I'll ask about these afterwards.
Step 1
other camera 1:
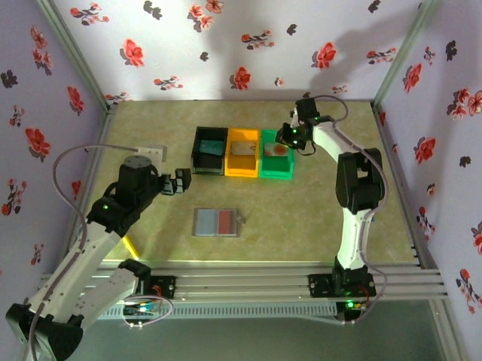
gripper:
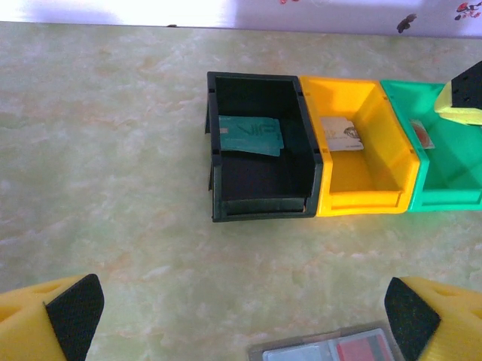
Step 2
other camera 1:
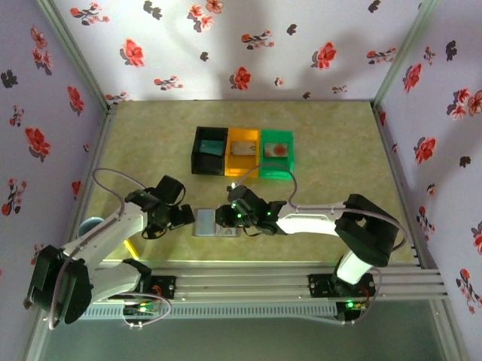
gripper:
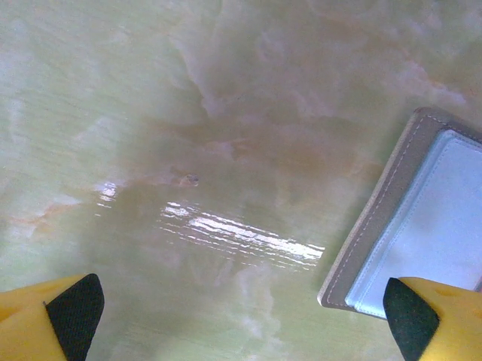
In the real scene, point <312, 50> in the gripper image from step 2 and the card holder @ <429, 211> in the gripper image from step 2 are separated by 8.9 centimetres, point to point.
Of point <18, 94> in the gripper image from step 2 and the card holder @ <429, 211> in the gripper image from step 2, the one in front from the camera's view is point <18, 94> in the gripper image from step 2.
